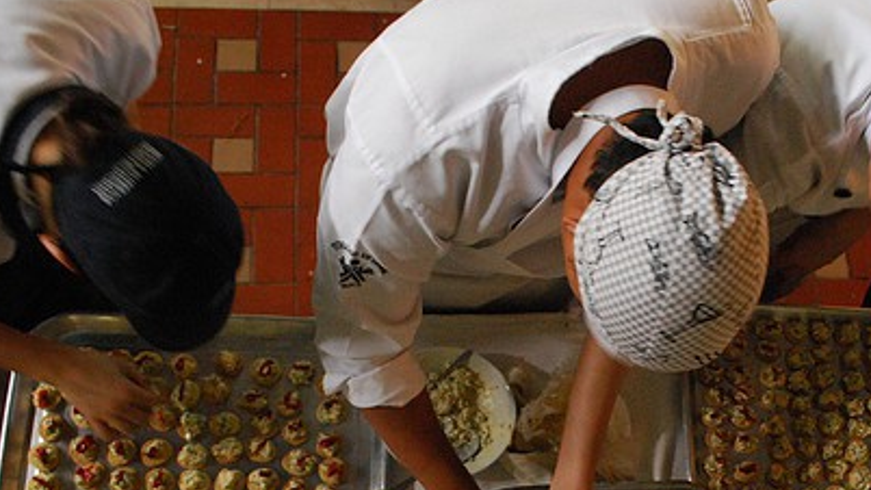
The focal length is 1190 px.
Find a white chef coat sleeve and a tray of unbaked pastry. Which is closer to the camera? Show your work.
White chef coat sleeve: at (369, 285), depth ≈ 150.0 cm
Tray of unbaked pastry: at (191, 458), depth ≈ 176.3 cm
Comparison: 150.0 < 176.3
Answer: white chef coat sleeve
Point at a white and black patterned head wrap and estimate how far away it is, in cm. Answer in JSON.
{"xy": [670, 250], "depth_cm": 124.5}
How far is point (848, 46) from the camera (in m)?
1.688
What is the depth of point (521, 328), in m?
1.966
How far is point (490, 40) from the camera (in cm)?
139.3
